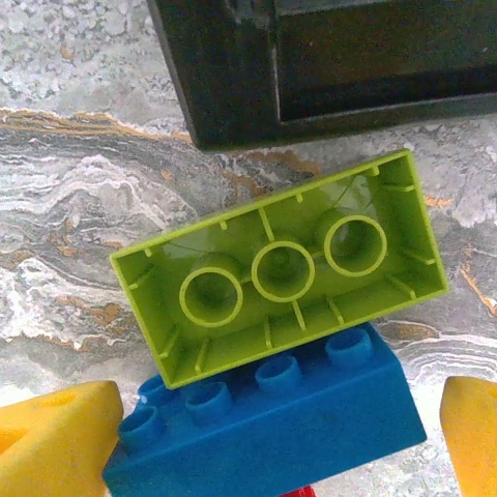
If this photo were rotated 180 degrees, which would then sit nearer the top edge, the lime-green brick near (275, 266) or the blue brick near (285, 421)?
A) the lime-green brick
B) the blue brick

B) the blue brick

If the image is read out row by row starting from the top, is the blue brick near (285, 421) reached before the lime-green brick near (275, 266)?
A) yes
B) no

B) no

